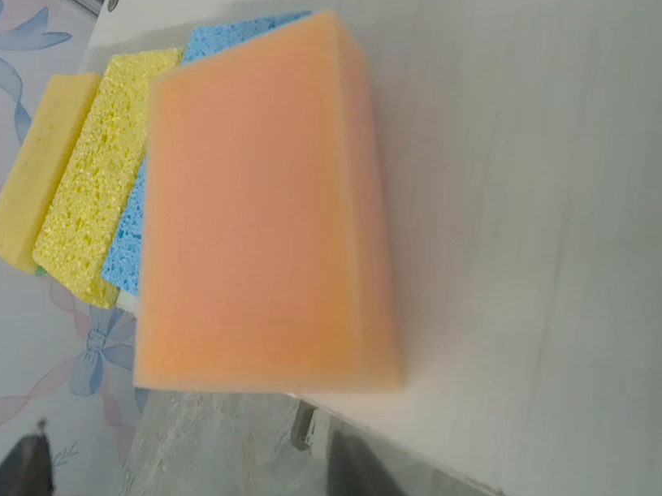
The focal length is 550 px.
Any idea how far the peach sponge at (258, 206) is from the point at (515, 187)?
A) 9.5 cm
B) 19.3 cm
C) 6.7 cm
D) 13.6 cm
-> C
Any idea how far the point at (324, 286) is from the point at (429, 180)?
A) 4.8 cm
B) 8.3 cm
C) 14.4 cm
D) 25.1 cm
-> A
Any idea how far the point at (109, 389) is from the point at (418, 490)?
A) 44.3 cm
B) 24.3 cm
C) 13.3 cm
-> A
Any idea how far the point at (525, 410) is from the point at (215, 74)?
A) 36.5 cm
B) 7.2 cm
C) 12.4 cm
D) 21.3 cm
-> C
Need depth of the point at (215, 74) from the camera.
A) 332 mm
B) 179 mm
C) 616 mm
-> B
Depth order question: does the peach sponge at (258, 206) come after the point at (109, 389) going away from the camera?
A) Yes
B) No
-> B
